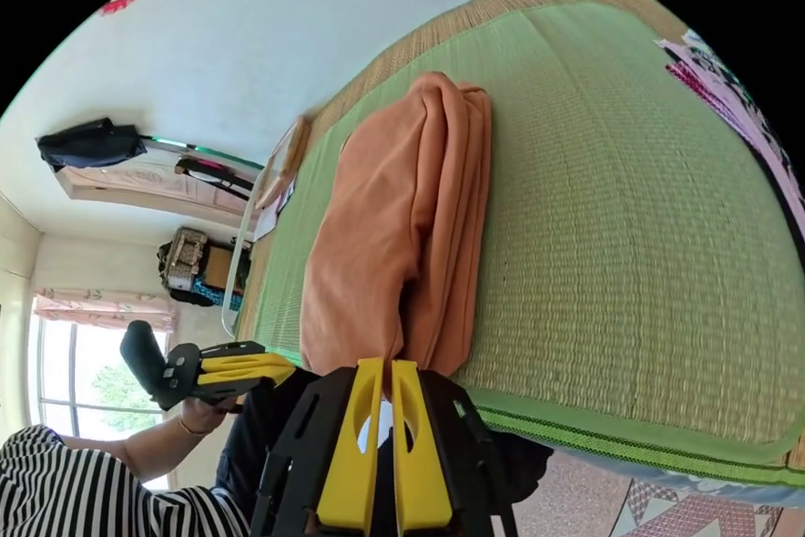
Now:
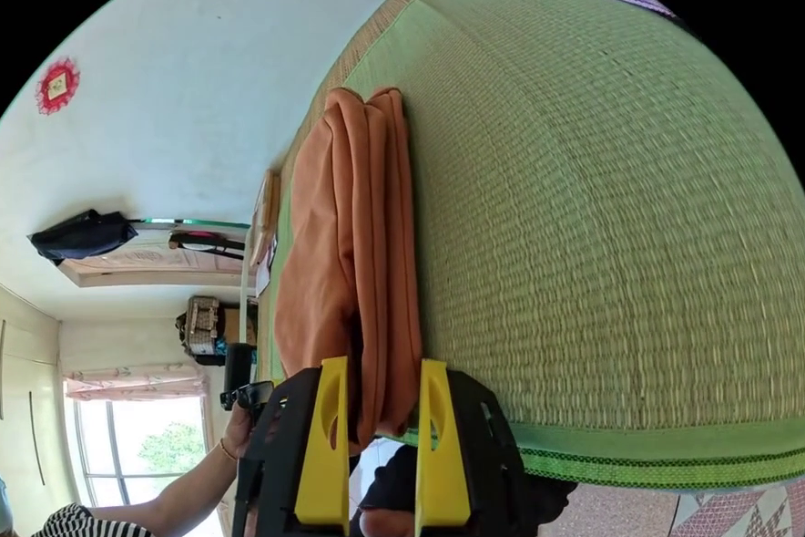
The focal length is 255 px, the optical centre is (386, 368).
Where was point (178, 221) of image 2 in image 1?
[191, 146]
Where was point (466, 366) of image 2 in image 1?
[508, 351]
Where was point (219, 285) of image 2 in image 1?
[210, 221]
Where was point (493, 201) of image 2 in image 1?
[558, 231]
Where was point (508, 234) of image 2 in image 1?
[565, 261]
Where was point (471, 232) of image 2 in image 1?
[534, 247]
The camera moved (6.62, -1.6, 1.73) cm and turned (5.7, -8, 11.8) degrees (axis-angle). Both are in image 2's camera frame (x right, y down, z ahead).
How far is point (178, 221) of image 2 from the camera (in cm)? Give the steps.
Same point in image 1: (191, 146)
Lens distortion: too large to triangulate
Estimated depth ≈ 97.1 cm
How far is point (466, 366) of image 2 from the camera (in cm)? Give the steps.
Same point in image 1: (508, 351)
Lens distortion: too large to triangulate
Estimated depth ≈ 15.3 cm
